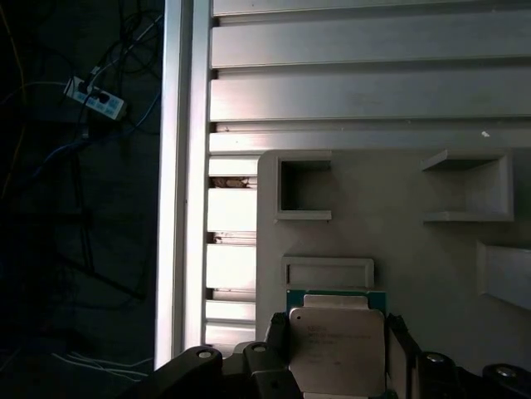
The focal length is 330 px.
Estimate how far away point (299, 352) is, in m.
0.147
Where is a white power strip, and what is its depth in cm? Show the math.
Location: (113, 108)
Opposite edges: (91, 108), (100, 90)
Span in pixels = sqrt((100 - 91)^2 + (108 - 90)^2) = 20 px
True span: about 7.1 cm
Distance = focal length * true span / span in pixels = 330 * 7.1 / 20 = 117.2 cm
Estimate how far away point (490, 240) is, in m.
0.204
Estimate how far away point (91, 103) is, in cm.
112.0
